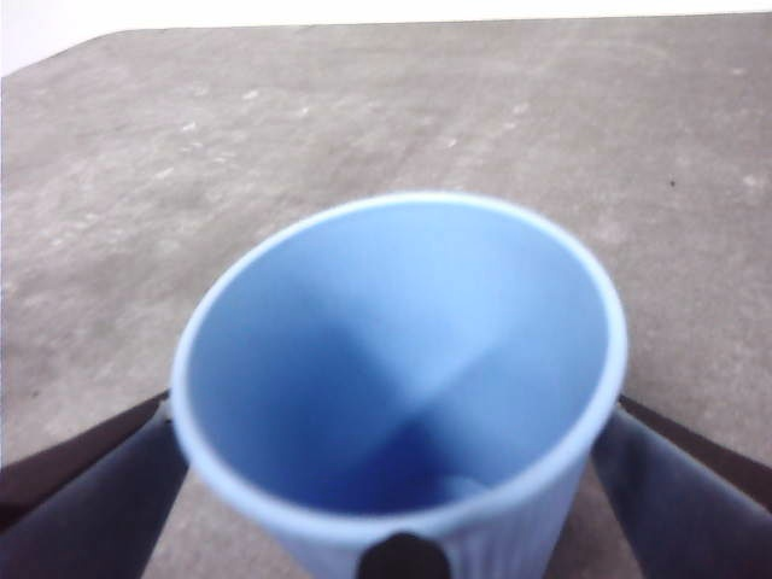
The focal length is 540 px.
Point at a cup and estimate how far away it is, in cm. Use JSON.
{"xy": [398, 363], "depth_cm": 15.1}
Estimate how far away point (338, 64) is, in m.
0.55
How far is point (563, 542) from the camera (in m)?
0.17
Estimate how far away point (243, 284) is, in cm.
11.9
